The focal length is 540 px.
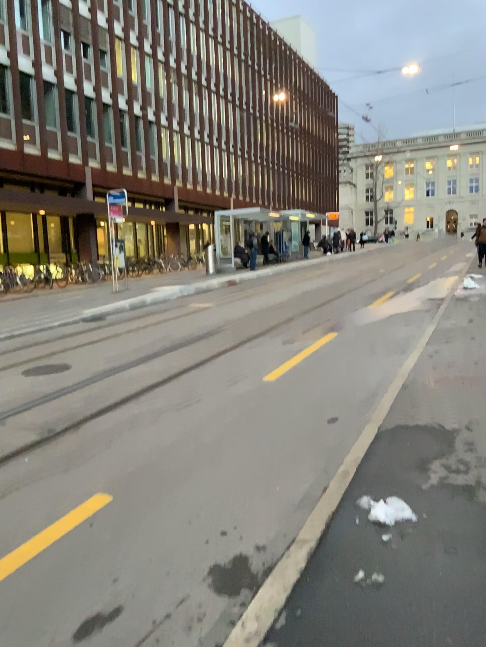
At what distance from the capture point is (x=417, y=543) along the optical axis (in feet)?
8.68

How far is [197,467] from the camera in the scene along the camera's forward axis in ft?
13.1

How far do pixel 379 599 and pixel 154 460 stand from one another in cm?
231

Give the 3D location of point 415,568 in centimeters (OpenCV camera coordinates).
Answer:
(78, 114, 244)

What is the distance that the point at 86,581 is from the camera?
2.69 metres

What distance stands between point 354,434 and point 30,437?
2744mm

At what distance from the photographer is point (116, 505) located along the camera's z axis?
11.5ft

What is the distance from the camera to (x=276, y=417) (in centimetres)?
484

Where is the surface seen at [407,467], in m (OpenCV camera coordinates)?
(1.08, 0.99, 3.51)

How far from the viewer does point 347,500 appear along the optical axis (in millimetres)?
3176

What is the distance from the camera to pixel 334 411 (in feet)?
15.8

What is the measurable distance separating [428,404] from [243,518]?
7.52 feet

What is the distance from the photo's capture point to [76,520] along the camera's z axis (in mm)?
3258

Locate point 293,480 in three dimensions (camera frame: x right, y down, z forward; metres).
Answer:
(0.35, 1.11, 3.65)

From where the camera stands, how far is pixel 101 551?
2.95m

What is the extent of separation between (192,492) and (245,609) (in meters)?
1.28
